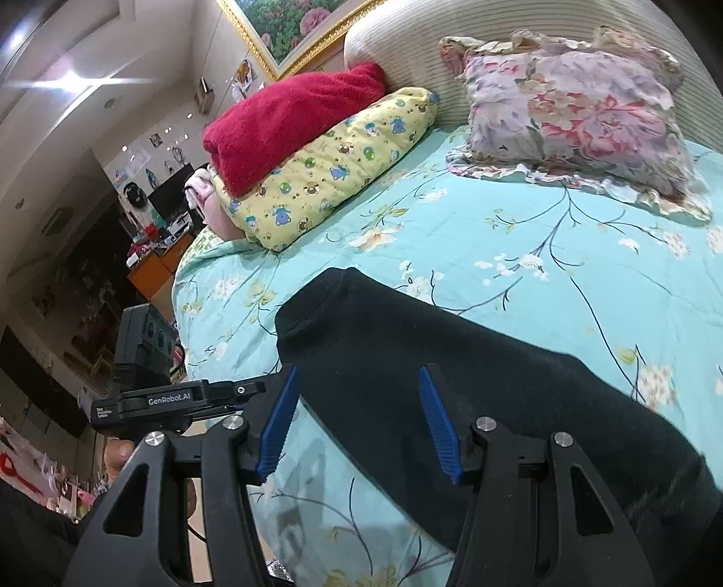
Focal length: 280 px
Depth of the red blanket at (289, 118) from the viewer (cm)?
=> Close to 45.3 cm.
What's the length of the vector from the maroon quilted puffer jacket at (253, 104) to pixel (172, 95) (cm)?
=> The camera can't see the maroon quilted puffer jacket from here.
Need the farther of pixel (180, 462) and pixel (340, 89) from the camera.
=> My answer is pixel (340, 89).
